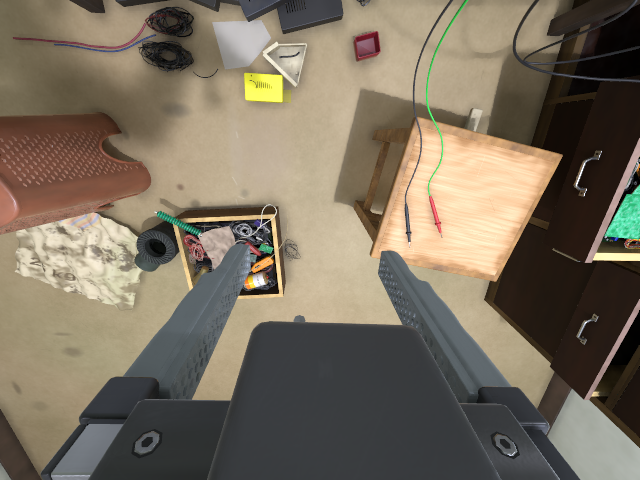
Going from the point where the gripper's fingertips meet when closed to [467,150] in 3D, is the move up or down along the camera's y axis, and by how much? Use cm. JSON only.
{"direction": "up", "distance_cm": 21.2}

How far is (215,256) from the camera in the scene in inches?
40.97

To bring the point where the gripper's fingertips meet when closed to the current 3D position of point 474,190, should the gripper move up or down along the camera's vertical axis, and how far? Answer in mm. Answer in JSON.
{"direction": "up", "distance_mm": 129}

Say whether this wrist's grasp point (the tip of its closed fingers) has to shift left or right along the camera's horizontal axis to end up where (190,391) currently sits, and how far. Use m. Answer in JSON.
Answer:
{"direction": "left", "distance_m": 0.038}

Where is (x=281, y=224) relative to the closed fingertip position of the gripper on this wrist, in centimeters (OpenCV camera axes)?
(-15.8, -7.7, 94.8)

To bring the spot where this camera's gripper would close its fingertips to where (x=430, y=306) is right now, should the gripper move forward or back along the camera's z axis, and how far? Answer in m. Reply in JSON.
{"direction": "back", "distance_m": 0.057}

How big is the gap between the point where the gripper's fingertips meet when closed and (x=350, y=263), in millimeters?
1039

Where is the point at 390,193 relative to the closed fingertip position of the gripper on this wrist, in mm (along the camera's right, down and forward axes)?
(170, -122, 464)

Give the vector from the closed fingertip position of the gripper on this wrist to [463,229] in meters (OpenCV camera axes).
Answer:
(0.360, -0.038, 0.497)

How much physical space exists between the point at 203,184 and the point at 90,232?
1.704 feet

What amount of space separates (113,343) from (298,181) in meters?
1.217

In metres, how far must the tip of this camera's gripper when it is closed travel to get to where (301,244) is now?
0.987

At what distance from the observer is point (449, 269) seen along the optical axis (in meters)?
0.707

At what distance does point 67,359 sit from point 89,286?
1.622ft

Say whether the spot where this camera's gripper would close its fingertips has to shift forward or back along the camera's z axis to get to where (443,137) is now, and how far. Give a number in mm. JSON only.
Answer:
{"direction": "forward", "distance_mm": 416}

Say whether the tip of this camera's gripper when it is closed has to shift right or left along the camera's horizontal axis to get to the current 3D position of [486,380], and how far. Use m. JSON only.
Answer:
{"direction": "right", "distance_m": 0.051}

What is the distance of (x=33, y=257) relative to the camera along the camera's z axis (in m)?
1.129

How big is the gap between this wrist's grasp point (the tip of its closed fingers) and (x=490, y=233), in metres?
0.664

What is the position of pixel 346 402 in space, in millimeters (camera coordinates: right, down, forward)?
(3, 21, 35)

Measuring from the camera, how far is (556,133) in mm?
919
